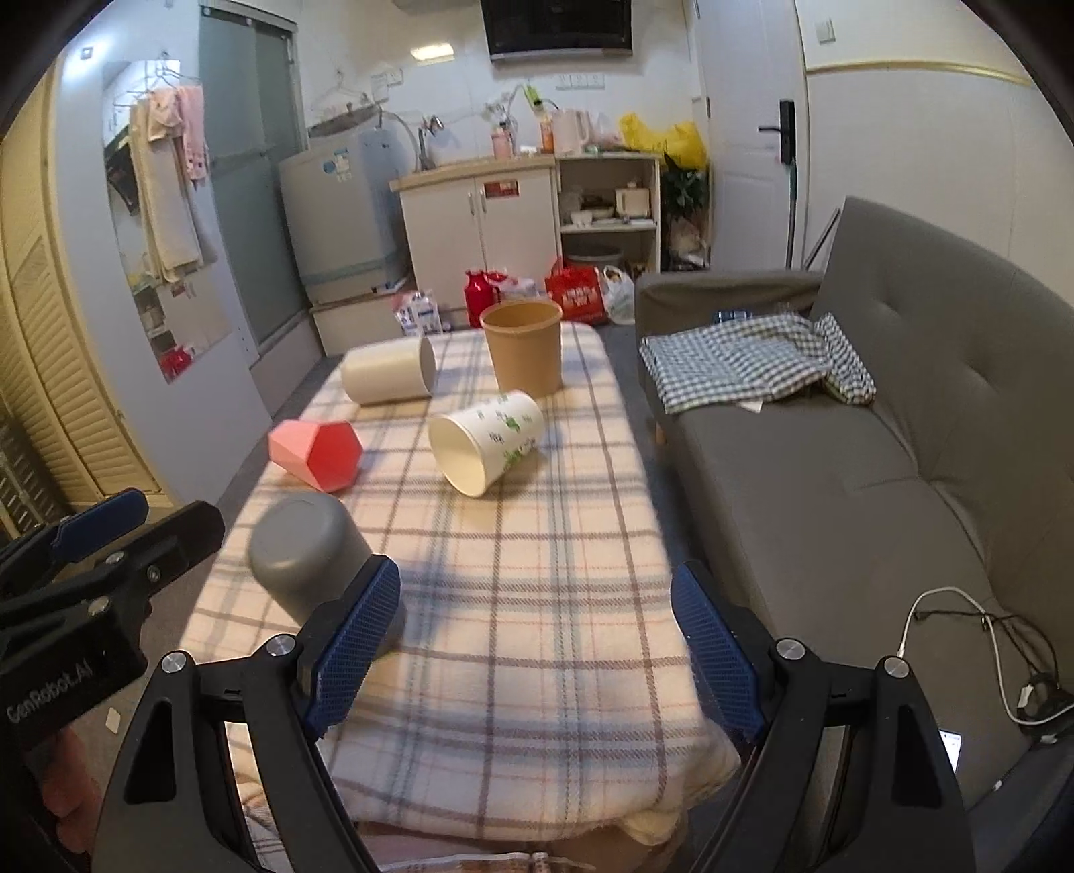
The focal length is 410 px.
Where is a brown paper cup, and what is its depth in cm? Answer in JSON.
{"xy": [531, 340], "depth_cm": 40.0}
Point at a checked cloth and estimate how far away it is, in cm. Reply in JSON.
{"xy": [766, 356], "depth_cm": 78.0}
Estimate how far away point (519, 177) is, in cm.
153.0
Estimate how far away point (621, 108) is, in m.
1.570
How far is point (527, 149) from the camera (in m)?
1.578
